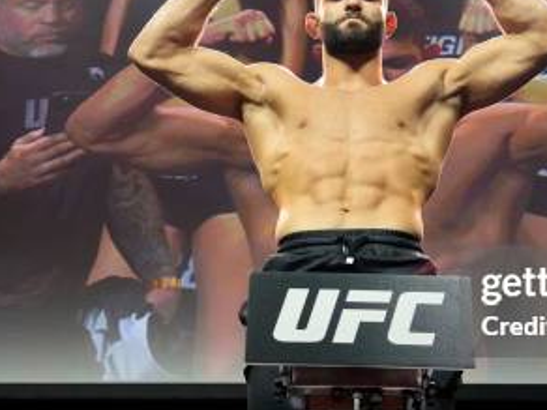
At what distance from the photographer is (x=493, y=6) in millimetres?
3038

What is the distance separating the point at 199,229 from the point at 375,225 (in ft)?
12.7

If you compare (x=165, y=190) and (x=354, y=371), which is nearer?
(x=354, y=371)

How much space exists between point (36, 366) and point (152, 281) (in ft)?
2.81

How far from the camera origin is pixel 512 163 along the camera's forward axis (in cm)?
649

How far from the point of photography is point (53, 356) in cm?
640

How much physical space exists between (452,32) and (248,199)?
71.6 inches

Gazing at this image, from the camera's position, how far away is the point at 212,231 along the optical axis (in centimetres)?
651

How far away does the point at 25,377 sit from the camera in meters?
6.38

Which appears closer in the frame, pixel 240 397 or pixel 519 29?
pixel 519 29

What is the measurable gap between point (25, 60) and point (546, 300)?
151 inches

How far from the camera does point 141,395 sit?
6.34m

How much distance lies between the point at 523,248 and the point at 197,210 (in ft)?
6.79

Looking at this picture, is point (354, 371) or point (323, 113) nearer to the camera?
point (354, 371)

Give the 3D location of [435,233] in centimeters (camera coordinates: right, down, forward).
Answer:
(102, 18, 635)

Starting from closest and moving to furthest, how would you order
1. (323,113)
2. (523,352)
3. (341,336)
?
1. (341,336)
2. (323,113)
3. (523,352)

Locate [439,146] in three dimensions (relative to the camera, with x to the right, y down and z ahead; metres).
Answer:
(0.48, -0.17, 2.90)

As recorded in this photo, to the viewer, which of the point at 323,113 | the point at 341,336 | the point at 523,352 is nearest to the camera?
the point at 341,336

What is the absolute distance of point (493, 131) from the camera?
6613 millimetres

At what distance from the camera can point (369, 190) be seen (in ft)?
9.08

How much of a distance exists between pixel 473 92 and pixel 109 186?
4086 mm

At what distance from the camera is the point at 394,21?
329 centimetres

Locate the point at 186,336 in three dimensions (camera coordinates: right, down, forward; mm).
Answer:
(-529, 801, 6339)
